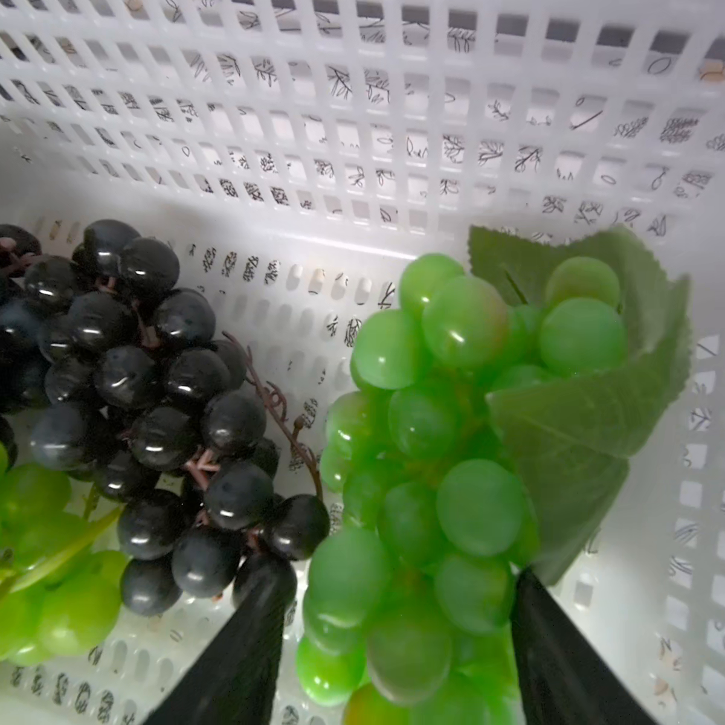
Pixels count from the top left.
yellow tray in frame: no
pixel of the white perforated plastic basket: (370, 126)
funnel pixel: not in the image
